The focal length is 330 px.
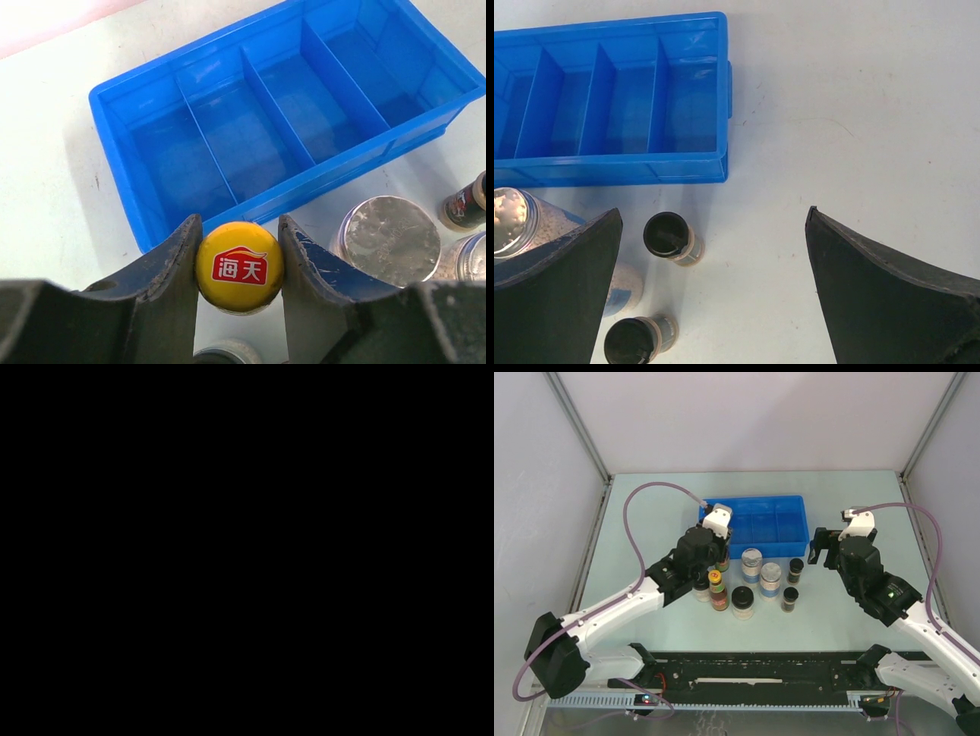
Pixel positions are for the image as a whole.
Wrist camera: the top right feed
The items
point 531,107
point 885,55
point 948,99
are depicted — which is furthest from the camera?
point 885,55

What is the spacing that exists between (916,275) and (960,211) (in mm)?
369

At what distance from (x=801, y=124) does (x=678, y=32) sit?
0.199 m

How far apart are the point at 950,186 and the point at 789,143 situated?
0.192m

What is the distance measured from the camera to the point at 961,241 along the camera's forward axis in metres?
0.374

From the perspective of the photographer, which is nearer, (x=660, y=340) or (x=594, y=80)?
(x=660, y=340)

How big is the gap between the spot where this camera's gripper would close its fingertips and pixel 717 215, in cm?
25.0

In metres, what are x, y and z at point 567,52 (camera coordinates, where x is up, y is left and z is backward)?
(0.181, 0.237, -0.440)

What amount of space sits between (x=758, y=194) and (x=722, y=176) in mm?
49

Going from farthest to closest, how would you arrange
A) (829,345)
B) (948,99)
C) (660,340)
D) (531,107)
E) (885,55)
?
(885,55) → (948,99) → (531,107) → (829,345) → (660,340)

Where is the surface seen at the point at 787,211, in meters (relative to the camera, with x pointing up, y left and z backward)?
(-0.035, -0.059, -0.396)

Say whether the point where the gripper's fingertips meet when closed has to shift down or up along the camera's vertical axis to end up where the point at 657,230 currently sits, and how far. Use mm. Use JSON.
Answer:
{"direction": "down", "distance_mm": 26}

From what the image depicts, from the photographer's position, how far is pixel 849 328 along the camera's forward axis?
10.5cm

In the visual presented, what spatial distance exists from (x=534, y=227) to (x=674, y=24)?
0.947 feet

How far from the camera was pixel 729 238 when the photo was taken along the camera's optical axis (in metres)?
0.388

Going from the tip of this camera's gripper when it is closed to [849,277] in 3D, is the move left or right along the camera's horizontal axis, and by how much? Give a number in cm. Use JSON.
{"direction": "right", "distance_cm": 4.6}

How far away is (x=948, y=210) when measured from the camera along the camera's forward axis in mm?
386

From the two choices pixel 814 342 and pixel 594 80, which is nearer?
pixel 814 342

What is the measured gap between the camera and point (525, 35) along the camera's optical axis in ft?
1.334

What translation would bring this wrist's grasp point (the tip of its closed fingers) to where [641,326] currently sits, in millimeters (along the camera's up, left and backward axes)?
(-103, 67, -114)

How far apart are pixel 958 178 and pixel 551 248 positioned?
43.8cm

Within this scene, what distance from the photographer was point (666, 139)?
43.3 centimetres

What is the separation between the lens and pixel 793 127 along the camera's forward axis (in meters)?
0.433

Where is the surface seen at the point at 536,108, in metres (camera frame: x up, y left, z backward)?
(0.096, 0.264, -0.411)

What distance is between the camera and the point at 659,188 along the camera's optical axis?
41.3 cm

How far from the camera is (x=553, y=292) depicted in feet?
0.274

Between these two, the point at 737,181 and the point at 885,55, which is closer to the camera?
the point at 737,181
